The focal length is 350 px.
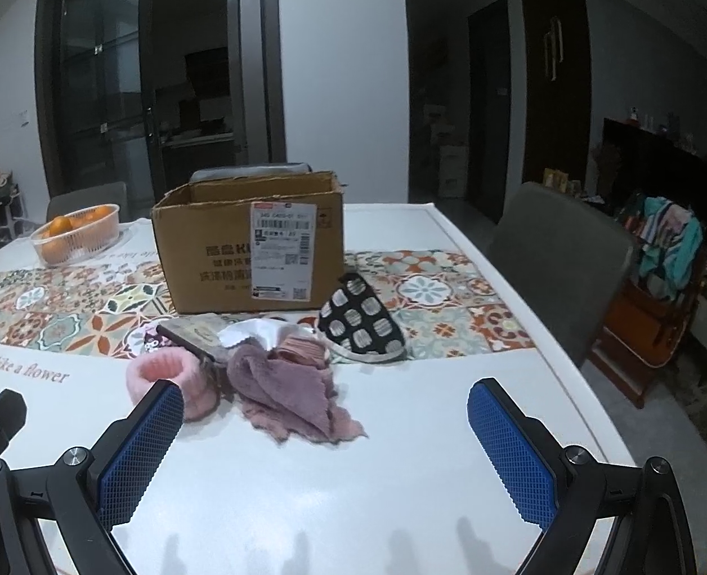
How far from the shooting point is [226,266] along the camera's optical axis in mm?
397

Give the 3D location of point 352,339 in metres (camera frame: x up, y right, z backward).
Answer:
(-0.053, -0.001, -0.355)

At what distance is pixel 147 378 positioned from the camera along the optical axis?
26.6cm

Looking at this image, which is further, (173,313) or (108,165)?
(108,165)

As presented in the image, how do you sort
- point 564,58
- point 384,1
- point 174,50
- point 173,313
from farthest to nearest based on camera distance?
point 174,50, point 564,58, point 384,1, point 173,313

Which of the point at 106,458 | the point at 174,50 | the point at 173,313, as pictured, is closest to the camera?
the point at 106,458

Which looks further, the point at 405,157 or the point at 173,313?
the point at 405,157

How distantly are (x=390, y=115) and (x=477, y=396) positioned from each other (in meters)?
1.609

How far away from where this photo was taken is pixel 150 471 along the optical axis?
7.5 centimetres

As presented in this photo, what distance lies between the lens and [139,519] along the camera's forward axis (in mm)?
182

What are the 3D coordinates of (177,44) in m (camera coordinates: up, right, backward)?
(2.651, -1.855, -2.730)

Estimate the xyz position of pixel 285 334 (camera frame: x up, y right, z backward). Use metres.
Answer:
(-0.050, -0.072, -0.361)

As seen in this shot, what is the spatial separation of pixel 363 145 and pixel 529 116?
1551 mm

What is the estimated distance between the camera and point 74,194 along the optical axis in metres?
0.823

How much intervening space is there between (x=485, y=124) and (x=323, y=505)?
354.0cm

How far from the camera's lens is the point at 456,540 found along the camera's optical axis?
0.188m

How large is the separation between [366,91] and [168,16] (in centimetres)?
306.8

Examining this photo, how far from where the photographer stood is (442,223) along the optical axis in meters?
0.740

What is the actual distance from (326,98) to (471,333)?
139.7 cm

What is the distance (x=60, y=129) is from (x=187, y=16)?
2283 millimetres

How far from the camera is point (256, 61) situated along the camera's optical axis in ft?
4.622

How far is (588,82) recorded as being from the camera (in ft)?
6.415
